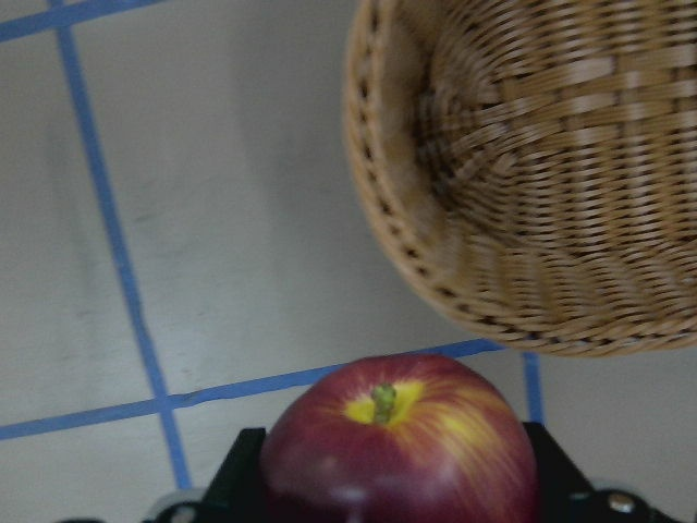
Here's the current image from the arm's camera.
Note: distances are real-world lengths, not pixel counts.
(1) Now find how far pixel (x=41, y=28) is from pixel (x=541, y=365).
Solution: 35.4 cm.
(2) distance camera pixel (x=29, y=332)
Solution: 31.8 cm.
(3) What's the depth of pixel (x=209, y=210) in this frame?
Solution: 30.1 cm.
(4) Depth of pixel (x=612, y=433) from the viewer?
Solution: 32.8 cm.
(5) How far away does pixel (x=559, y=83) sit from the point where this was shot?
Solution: 27.3 cm.
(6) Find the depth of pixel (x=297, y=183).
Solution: 29.7 cm.
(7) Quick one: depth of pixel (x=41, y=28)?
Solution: 28.1 cm.
